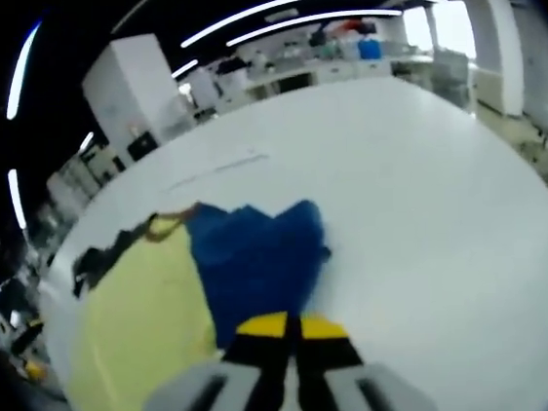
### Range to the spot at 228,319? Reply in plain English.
The depth of the spot at 228,319 is 13.8cm.

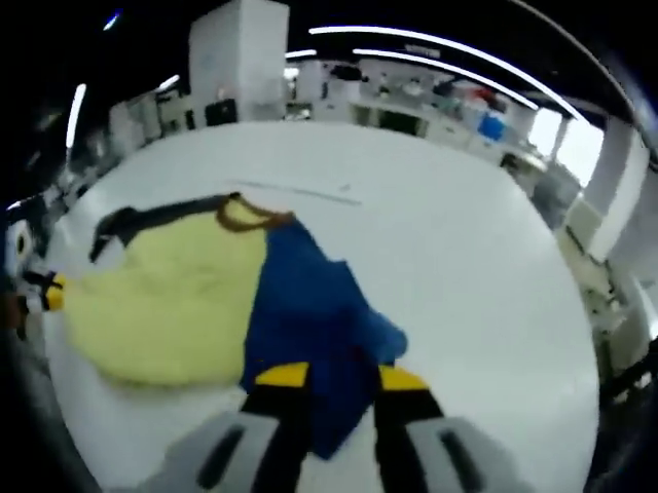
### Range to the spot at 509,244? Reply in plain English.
The depth of the spot at 509,244 is 28.0cm.

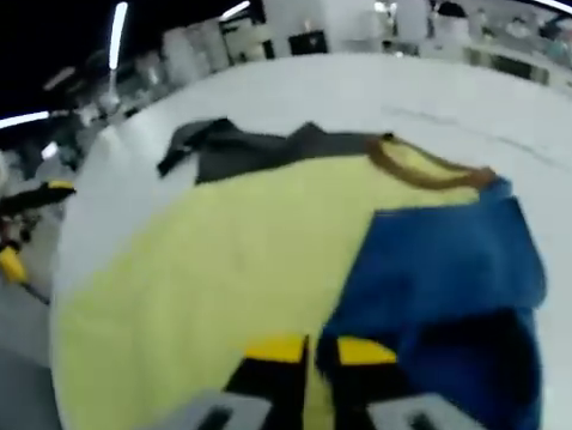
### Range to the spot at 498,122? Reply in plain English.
The depth of the spot at 498,122 is 25.6cm.

